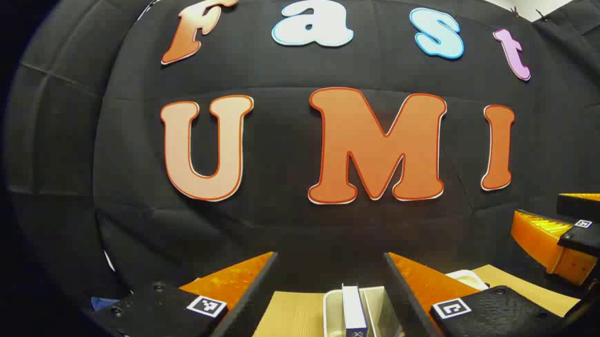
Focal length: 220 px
Query: Tell me the distance between the camera and the spot at pixel (437, 251).
Result: roughly 19.6 inches
Query: Tell me the distance between the camera and the spot at pixel (259, 201).
Result: roughly 20.5 inches
Query: Tell me the distance between the camera and the spot at pixel (239, 225).
Result: roughly 21.3 inches
Query: Tell me the distance between the camera and the spot at pixel (298, 161).
Result: roughly 19.6 inches
Query: Tell me the distance between the camera and the spot at pixel (349, 262).
Result: roughly 20.8 inches
Query: Tell me the distance between the camera and the spot at pixel (298, 47).
Result: roughly 18.9 inches
Query: Estimate the distance from the camera to the spot at pixel (294, 118).
Result: roughly 19.5 inches
